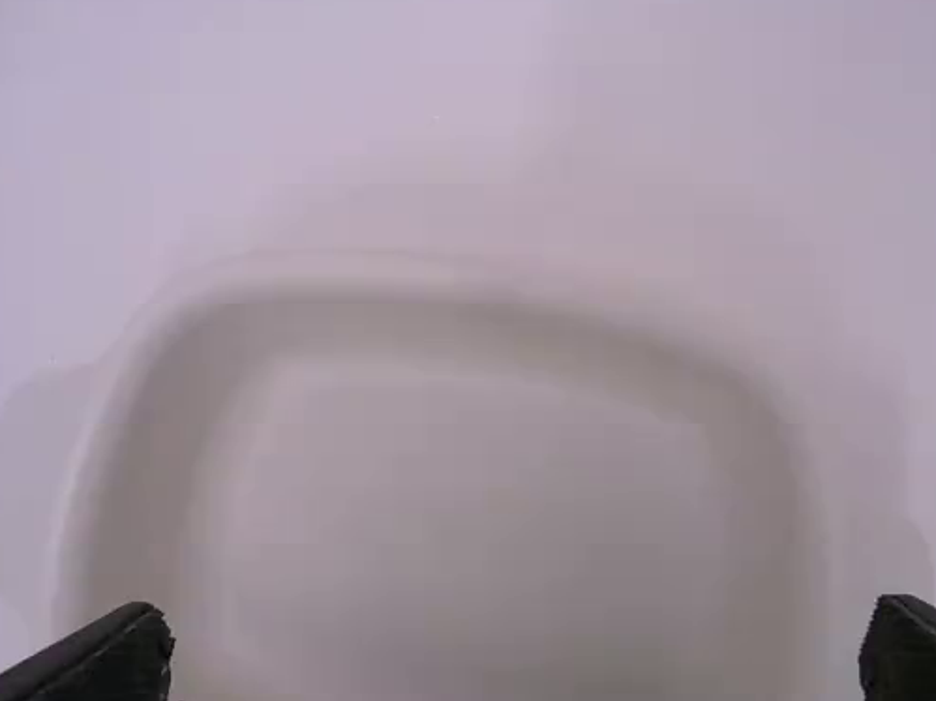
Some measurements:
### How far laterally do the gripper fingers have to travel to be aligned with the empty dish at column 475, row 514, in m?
Best guess: 0.013 m left.

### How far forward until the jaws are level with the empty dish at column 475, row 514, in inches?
The empty dish at column 475, row 514: 4.2 in.

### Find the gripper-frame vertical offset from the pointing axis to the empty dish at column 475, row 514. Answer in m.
The gripper should go 0.060 m down.

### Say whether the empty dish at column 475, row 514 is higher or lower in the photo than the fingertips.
In the photo, the empty dish at column 475, row 514 appears higher than the fingertips.

